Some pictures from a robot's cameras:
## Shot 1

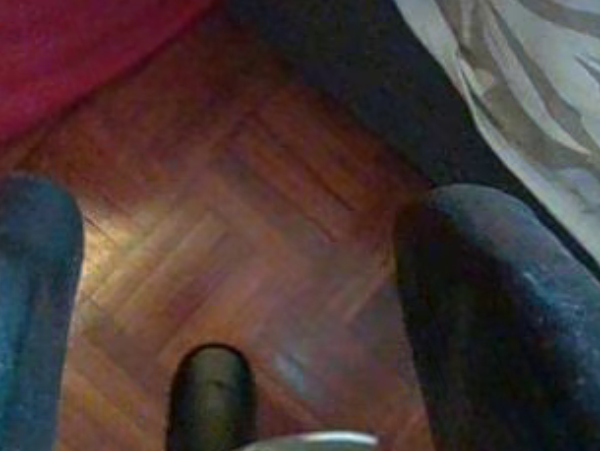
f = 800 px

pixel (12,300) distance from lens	7cm.
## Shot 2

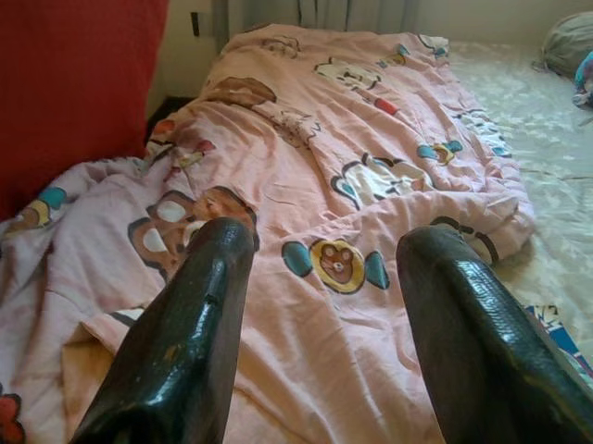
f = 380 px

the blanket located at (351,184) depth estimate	62cm.
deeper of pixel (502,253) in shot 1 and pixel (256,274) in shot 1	Pixel (256,274) in shot 1.
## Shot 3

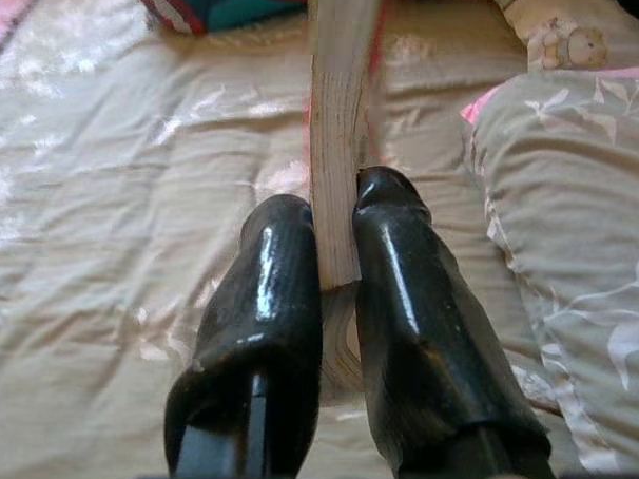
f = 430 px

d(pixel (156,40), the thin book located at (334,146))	85cm.
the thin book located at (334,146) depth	8cm.
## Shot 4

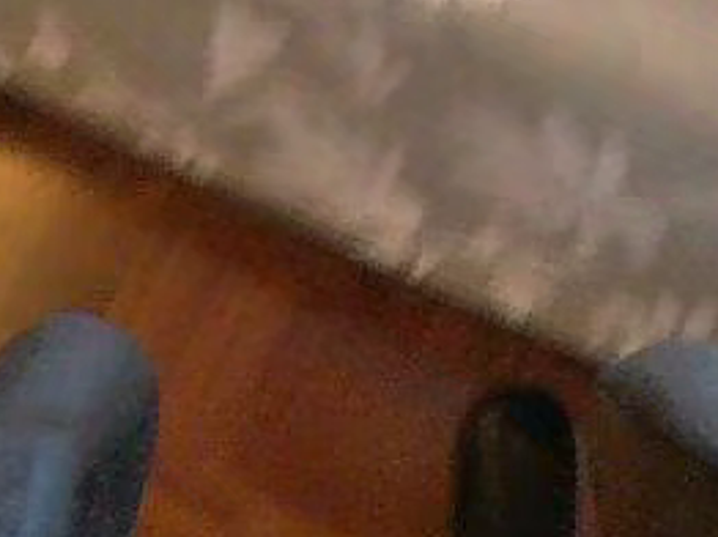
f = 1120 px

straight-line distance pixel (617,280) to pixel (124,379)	30cm.
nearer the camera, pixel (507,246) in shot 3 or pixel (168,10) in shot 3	Pixel (507,246) in shot 3.
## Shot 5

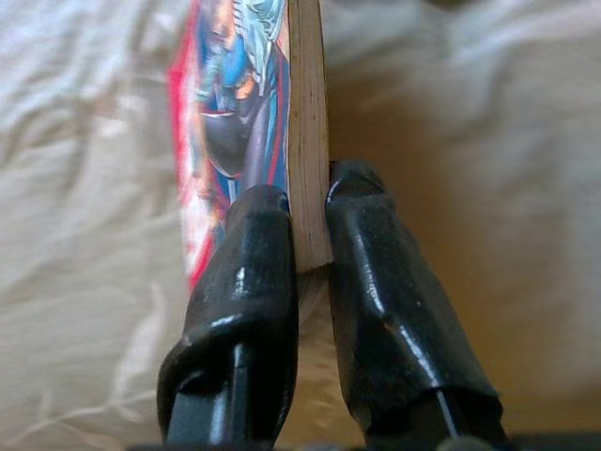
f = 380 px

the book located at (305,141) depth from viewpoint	8cm.
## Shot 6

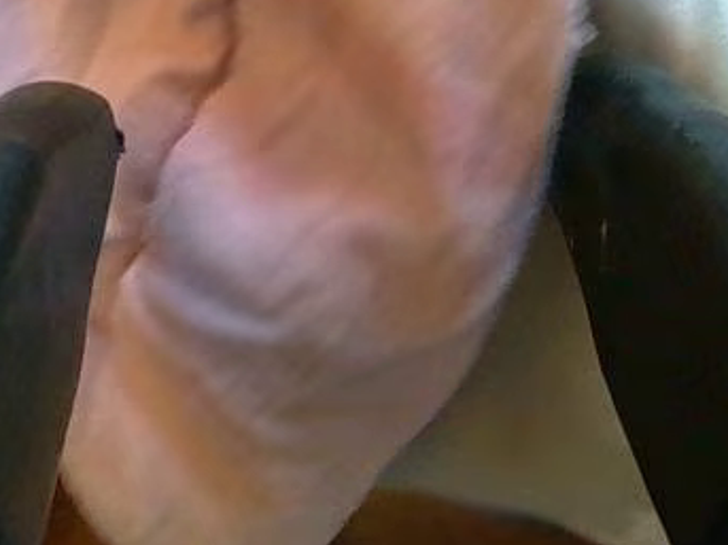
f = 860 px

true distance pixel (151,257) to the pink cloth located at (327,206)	3cm.
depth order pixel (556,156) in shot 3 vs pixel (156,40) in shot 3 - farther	Pixel (156,40) in shot 3.
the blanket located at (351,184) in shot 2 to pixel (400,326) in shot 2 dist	28cm.
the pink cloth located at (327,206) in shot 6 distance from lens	10cm.
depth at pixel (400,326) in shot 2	42cm.
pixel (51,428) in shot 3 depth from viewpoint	37cm.
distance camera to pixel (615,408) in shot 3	26cm.
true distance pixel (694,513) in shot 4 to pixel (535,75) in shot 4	21cm.
